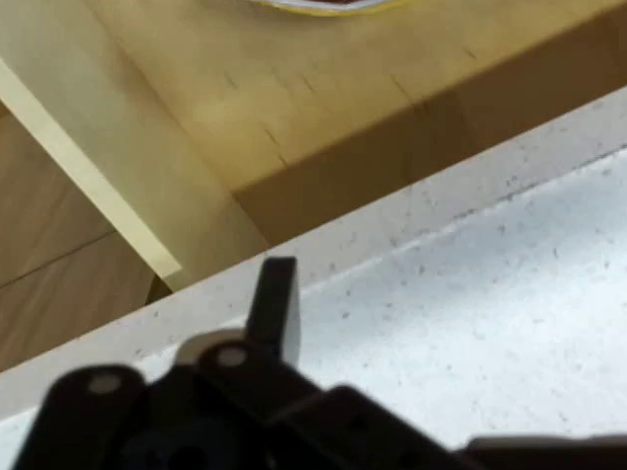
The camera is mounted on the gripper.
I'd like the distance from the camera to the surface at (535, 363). The camera is 270 millimetres from the surface at (535, 363).
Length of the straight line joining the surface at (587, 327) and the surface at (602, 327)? They're about 5 millimetres apart.
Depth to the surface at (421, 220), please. Approximately 252 millimetres.
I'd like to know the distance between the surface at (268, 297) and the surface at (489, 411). approx 177 millimetres
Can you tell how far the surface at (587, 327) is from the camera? Looks like 258 millimetres.
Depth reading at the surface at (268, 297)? It's roughly 138 millimetres from the lens.
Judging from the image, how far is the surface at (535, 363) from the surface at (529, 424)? Approximately 34 millimetres.
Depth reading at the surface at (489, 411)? That's 286 millimetres.
